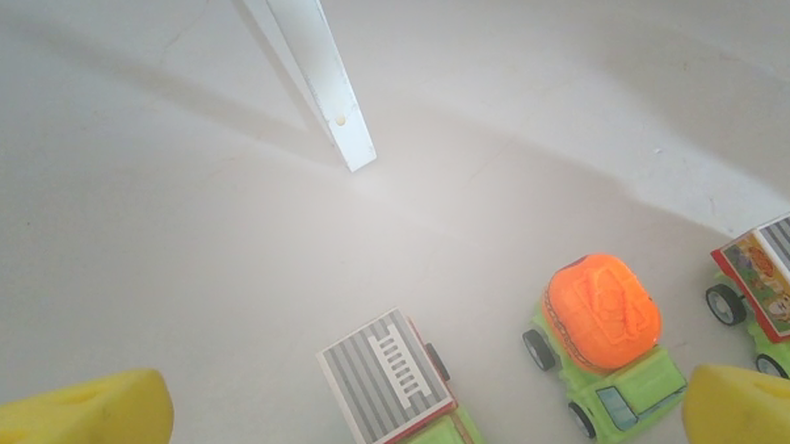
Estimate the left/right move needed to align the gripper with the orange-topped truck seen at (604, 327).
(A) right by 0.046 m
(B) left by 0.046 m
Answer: A
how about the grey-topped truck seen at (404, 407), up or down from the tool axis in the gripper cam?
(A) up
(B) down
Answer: B
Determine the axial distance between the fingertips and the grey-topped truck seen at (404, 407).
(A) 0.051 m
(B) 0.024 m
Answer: B
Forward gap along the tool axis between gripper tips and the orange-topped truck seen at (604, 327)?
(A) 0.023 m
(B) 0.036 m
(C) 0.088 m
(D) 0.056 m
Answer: B
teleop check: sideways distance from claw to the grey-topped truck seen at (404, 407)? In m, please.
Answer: left by 0.005 m
